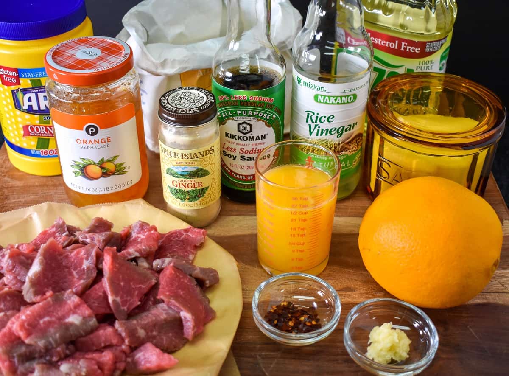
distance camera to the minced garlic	579 millimetres
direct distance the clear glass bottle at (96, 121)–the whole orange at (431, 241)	260 millimetres
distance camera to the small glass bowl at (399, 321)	617 millimetres
